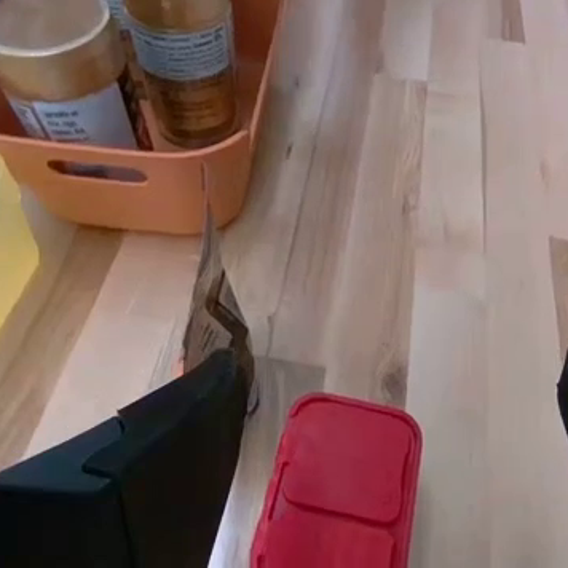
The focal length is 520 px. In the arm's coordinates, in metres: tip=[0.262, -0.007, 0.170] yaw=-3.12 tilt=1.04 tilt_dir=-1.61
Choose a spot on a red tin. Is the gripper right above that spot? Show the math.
Red tin: pixel (337, 482)
Spot straight below the gripper: (363, 491)
Offset right in the picture ≈ -0.009 m
Offset up in the picture ≈ 0.003 m
Picture right, in the arm's axes = (cos(yaw), sin(yaw)) = (cos(-3.12), sin(-3.12)) = (-1.000, -0.022)
Picture up, in the arm's axes = (-sin(yaw), cos(yaw)) = (0.022, -1.000)
Move = offset right × picture right + offset up × picture up = -0.009 × (-1.000, -0.022) + 0.003 × (0.022, -1.000) = (0.009, -0.003) m
Goal = tip + move = (0.262, -0.007) + (0.009, -0.003) = (0.271, -0.010) m
Distance to move = √(0.009² + (-0.003)²) = 0.009 m
Lined up (within 0.02 m)? 0.009 < 0.02, so yes
